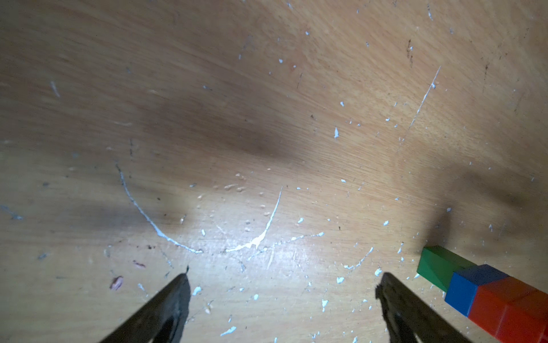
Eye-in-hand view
Q: Does the TCP fall short of the blue brick at (469, 277) after 1.2in along its heading? Return a boolean.
A: True
Q: How far apart sideways are the gripper tips and the blue brick at (469, 277), and in what direction?
A: 7.1in right
